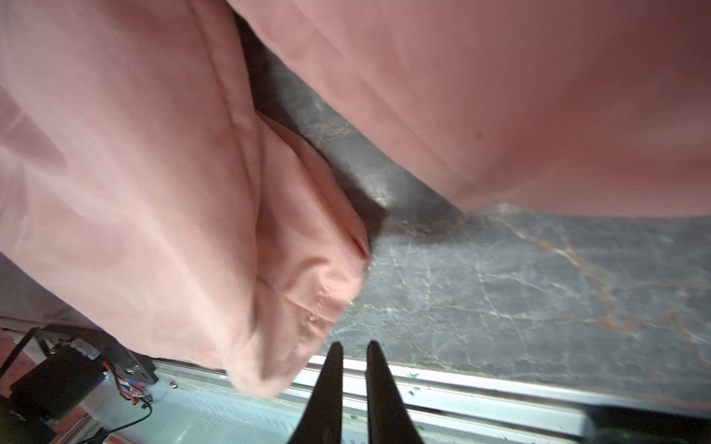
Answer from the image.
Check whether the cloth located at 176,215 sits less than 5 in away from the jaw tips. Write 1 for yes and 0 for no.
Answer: 1
